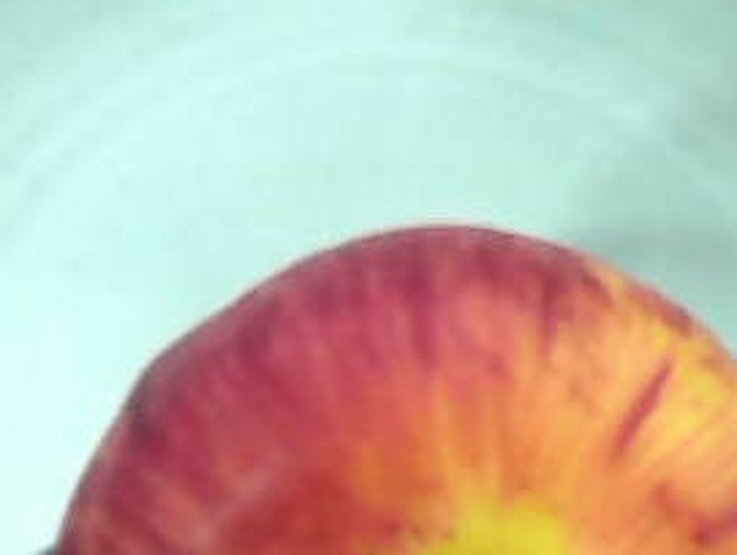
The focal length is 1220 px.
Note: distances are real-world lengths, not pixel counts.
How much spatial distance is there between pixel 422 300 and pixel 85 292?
0.13 metres

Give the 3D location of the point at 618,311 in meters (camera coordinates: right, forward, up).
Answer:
(0.019, 0.092, -0.003)

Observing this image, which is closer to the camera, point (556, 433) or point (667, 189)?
point (556, 433)

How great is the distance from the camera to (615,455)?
87mm

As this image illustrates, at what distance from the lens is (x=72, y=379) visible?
0.688ft

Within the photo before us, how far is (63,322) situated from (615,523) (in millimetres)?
143

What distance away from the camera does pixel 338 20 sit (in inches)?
8.28

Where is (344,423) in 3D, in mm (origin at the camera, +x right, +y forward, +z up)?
(-2, 87, -10)

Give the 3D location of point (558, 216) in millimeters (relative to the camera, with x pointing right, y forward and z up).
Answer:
(31, 198, 10)

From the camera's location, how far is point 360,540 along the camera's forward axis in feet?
0.28

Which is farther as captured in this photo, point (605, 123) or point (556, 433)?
point (605, 123)

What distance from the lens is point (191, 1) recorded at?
216 mm

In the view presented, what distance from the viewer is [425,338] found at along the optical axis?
88 mm

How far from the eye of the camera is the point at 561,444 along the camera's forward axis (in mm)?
87

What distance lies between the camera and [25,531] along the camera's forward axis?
20.8 centimetres

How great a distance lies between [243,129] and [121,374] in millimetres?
46

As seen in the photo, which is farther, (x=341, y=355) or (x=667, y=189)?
(x=667, y=189)

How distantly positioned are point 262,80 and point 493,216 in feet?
0.15

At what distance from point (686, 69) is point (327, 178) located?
6.2cm

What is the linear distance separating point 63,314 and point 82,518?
121 millimetres

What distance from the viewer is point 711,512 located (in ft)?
0.29
